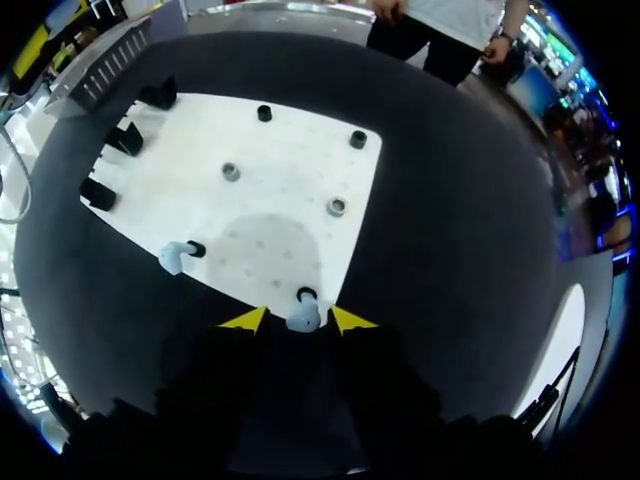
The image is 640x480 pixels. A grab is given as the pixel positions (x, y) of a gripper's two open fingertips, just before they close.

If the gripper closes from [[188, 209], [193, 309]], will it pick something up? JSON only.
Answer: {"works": true}

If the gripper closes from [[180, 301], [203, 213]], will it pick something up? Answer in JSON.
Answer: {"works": true}

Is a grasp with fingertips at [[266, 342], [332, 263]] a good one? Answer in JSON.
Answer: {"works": true}

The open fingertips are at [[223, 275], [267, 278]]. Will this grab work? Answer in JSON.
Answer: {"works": false, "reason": "misses"}

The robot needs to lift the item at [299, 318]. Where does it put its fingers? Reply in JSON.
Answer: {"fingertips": [[275, 296], [335, 312]]}

